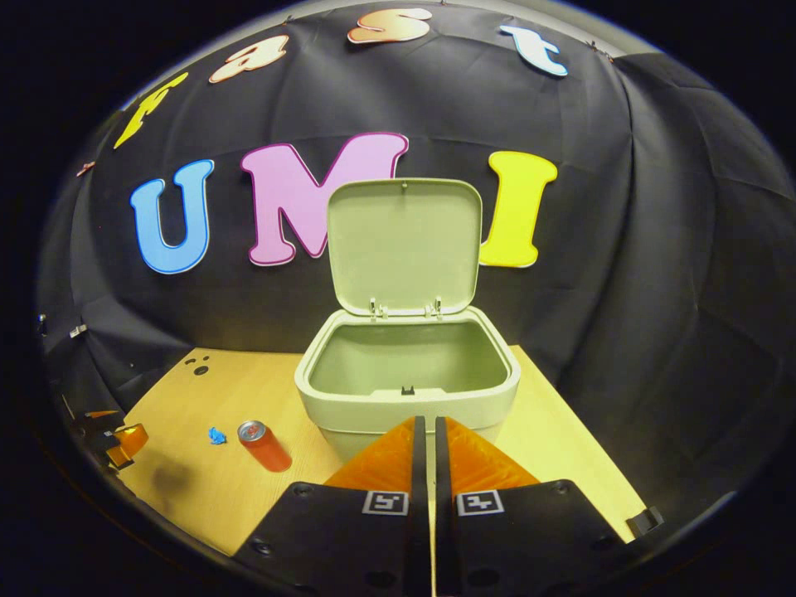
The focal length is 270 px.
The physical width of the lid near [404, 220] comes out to 18.5 centimeters.
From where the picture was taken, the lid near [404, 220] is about 29.8 centimeters away.
